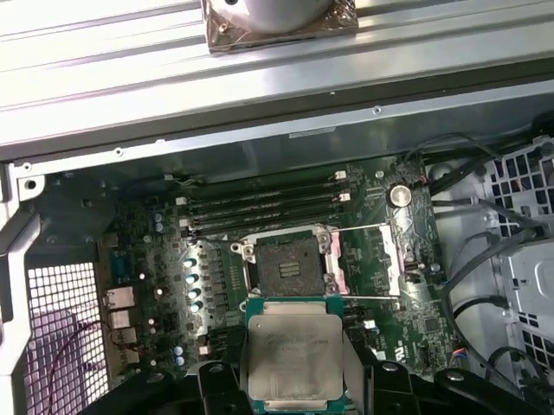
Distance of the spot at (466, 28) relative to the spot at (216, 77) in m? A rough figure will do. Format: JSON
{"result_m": 0.27}

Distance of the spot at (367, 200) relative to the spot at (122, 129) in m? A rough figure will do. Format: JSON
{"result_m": 0.22}

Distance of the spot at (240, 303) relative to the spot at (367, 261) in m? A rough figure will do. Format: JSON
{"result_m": 0.12}

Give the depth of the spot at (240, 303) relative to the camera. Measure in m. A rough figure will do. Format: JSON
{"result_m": 0.32}

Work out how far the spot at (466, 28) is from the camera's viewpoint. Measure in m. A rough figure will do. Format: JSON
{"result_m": 0.36}

